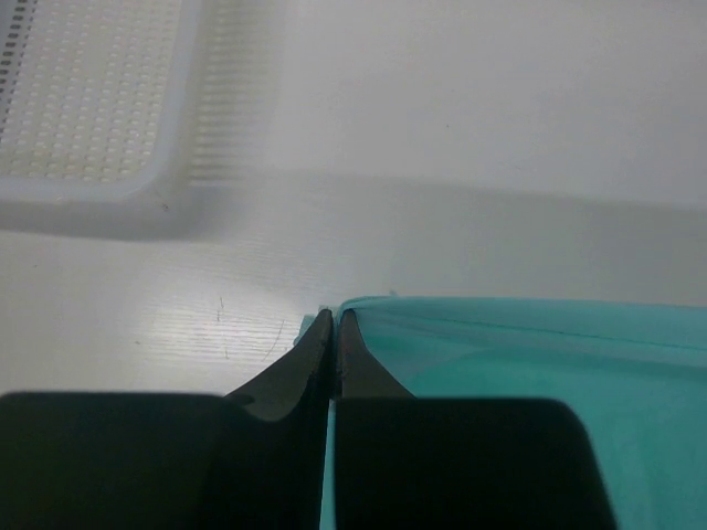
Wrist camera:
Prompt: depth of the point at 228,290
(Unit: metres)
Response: 0.354 metres.

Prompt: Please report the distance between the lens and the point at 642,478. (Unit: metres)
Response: 0.321 metres.

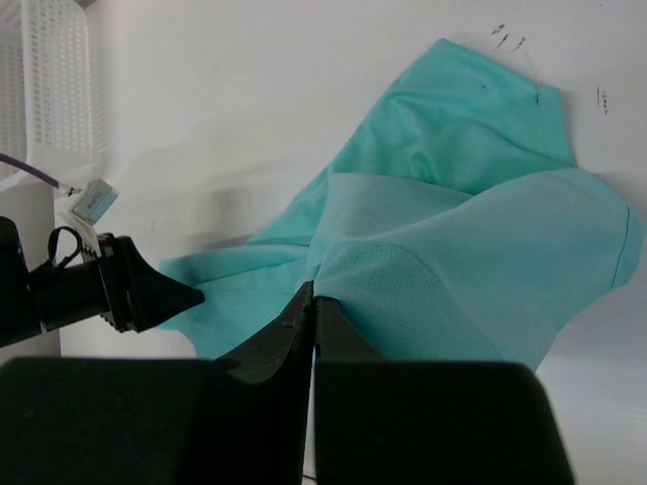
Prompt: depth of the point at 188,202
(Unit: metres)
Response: 0.531 metres.

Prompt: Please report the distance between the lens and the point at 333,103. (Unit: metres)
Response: 0.405 metres.

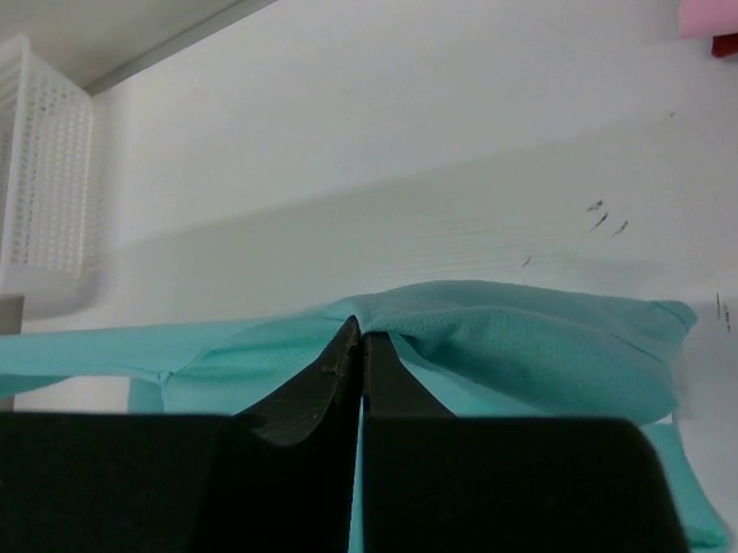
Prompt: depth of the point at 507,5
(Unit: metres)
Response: 0.391 metres.

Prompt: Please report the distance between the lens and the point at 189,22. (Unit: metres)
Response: 0.625 metres.

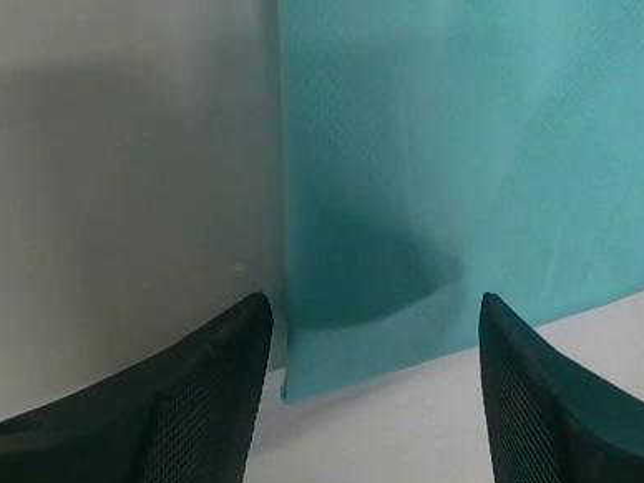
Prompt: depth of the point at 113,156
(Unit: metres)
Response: 0.125 metres.

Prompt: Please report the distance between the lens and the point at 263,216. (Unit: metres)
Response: 0.144 metres.

